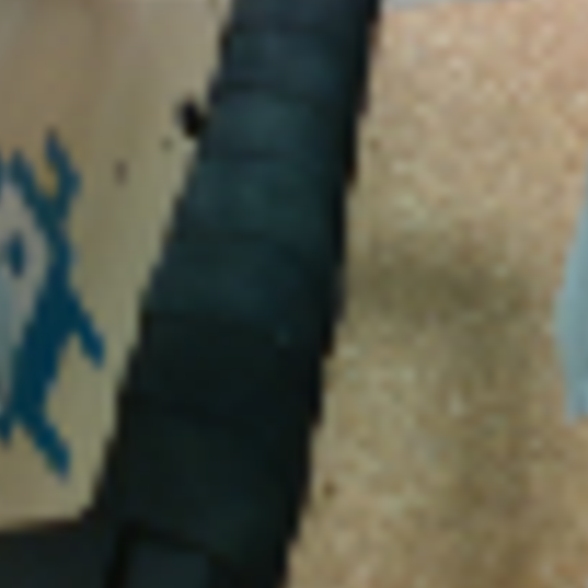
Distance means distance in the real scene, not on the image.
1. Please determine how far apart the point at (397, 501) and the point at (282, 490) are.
About 17.3 cm apart.
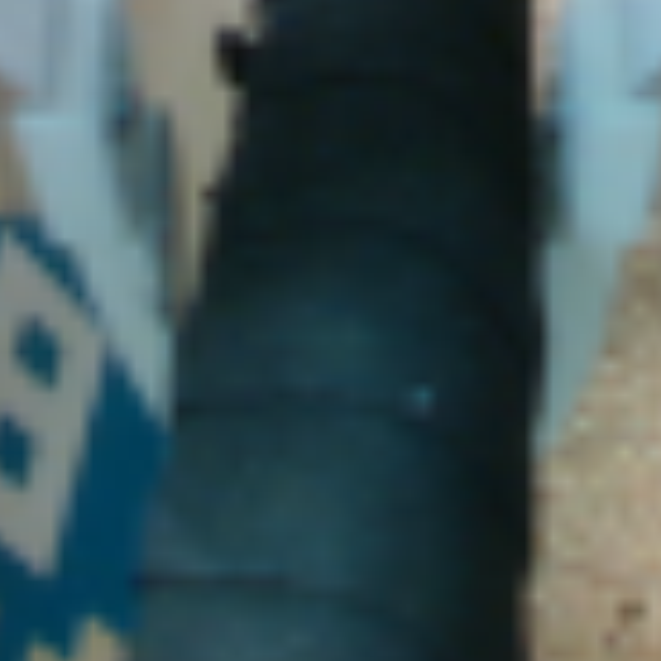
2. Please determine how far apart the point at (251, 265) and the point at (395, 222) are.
About 1.3 cm apart.
